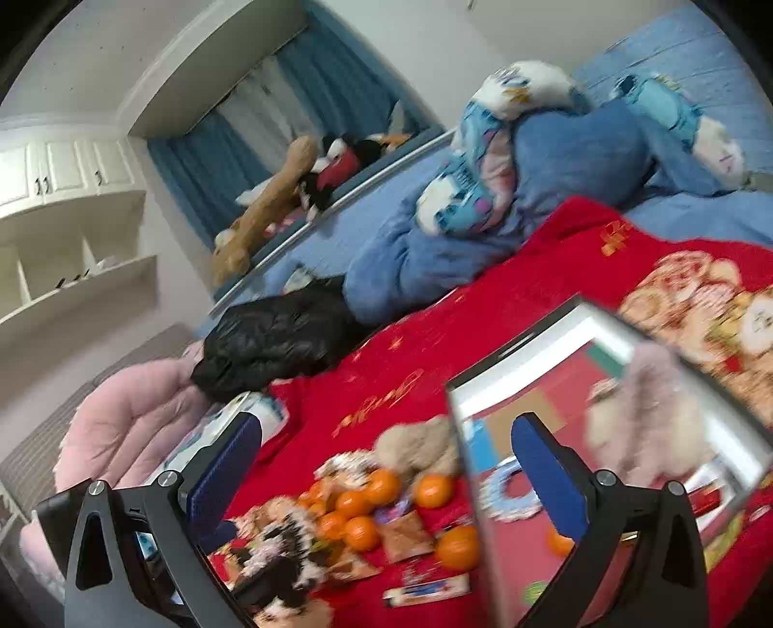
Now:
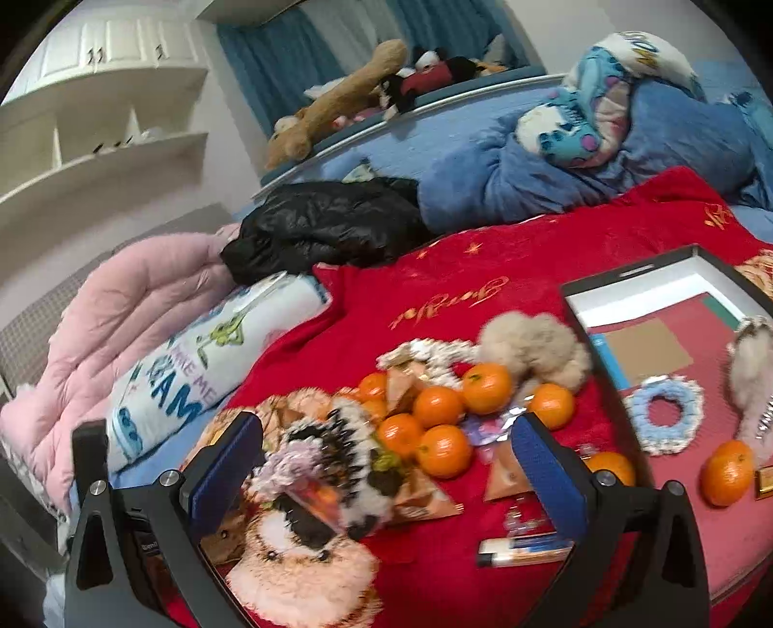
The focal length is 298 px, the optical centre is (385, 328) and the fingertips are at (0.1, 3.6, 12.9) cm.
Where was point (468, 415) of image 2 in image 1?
[376, 507]
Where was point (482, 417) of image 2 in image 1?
[384, 507]
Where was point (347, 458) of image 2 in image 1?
[297, 546]
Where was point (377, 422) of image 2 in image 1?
[319, 519]
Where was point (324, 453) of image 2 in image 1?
[284, 544]
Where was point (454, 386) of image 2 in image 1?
[362, 487]
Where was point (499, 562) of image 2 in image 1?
[395, 603]
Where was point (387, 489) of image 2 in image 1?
[320, 562]
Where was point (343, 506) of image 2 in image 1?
[297, 575]
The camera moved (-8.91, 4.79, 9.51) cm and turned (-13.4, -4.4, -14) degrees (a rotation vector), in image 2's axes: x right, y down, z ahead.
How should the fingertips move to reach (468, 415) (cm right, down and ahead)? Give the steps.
Match in image 1: (376, 507)
Lens distortion: too large to triangulate
Depth by eye ≈ 22.3 cm
Right of the camera ≈ 6.6 cm
Down from the camera ≈ 6.9 cm
Offset = (right, down, depth) − fingertips = (6.6, 6.9, 22.3) − (0.1, 3.6, 12.9) = (6.5, 3.3, 9.4) cm
Would closing now pinch that exact spot? no
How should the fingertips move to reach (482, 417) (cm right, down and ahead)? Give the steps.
Match in image 1: (384, 507)
Lens distortion: too large to triangulate
Depth by eye ≈ 21.4 cm
Right of the camera ≈ 7.5 cm
Down from the camera ≈ 6.9 cm
Offset = (right, down, depth) − fingertips = (7.5, 6.9, 21.4) − (0.1, 3.6, 12.9) = (7.4, 3.3, 8.5) cm
Would closing now pinch that exact spot? no
